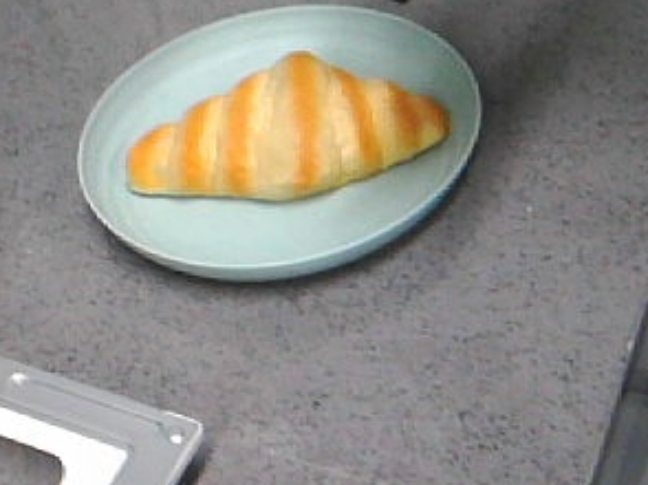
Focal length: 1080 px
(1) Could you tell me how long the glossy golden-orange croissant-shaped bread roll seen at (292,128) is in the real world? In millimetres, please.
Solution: 143
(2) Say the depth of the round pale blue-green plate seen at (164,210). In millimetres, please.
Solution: 542
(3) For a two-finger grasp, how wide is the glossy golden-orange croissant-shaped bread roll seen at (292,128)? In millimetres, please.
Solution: 65
